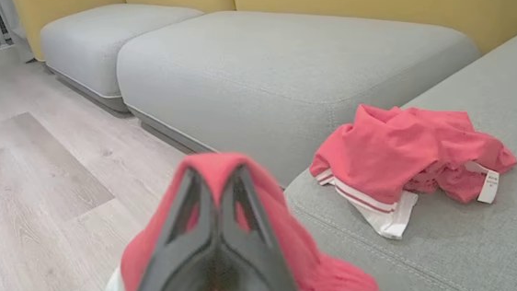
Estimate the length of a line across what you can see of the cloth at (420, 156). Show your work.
True size ≈ 17.1 cm
Endpoints: (367, 219), (458, 111)
Size in the image = sqrt((458 - 367)^2 + (219 - 111)^2) = 141 px
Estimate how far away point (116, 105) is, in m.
2.006
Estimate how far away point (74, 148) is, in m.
1.805
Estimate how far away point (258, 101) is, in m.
1.062
